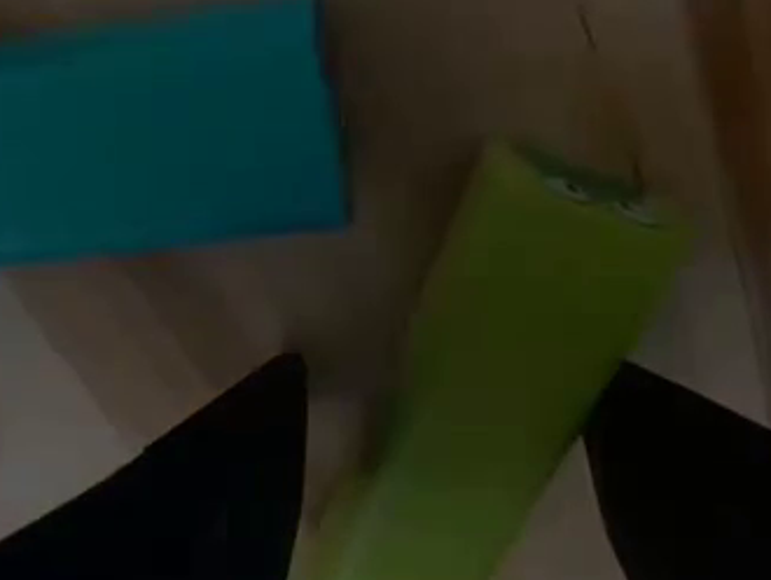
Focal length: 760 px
> If the gripper's fingertips can go 0.4 inches, is the small yellow-green oblong block at pixel [494, 377] close enough to reach in a straight line?
a: No
b: Yes
a
> If we want the gripper closer to the cyan oblong block at pixel [5, 143], do we nudge it right or left?
a: right
b: left
b
> On the screen, to get to the small yellow-green oblong block at pixel [494, 377], which vertical direction does the cyan oblong block at pixel [5, 143] need to take?
a: up
b: down
b
